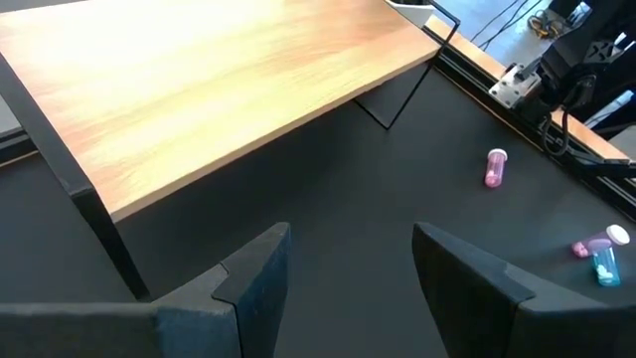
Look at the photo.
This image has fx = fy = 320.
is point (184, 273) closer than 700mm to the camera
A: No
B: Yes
B
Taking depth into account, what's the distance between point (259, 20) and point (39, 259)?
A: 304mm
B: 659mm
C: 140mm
A
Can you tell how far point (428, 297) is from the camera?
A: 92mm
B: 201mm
A
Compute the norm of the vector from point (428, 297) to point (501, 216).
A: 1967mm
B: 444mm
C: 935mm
B
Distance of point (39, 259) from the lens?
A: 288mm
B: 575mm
A
